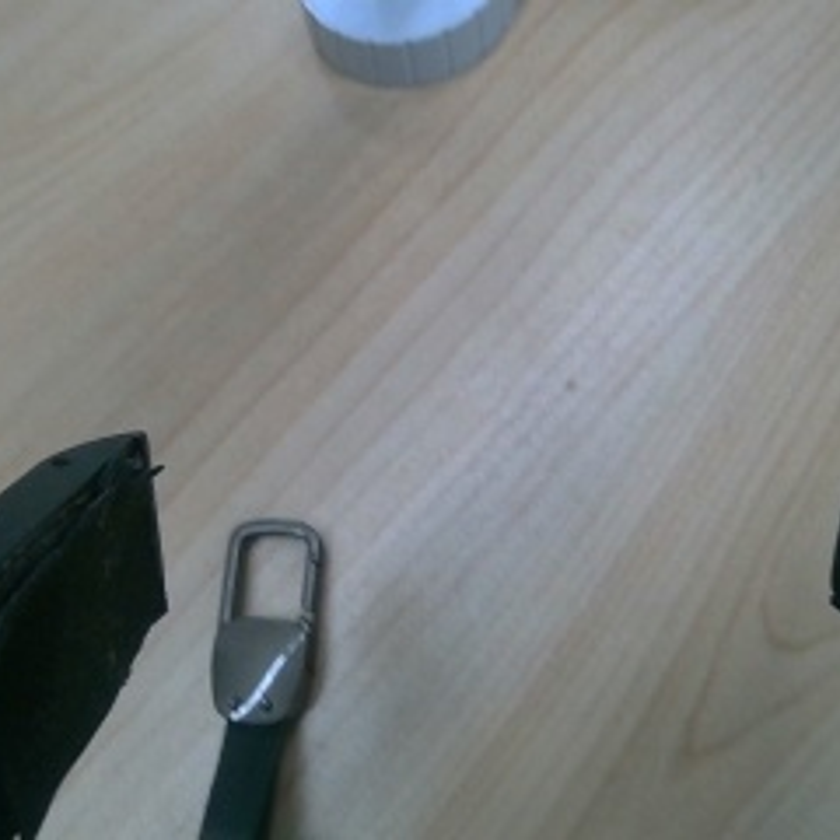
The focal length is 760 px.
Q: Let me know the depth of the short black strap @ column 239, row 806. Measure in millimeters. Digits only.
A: 149
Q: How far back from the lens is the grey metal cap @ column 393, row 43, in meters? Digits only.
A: 0.192
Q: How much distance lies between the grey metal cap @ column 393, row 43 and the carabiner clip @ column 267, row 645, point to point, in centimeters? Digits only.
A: 14.9
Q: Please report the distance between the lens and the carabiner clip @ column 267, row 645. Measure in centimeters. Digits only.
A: 16.0
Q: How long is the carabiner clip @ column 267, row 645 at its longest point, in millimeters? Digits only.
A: 42
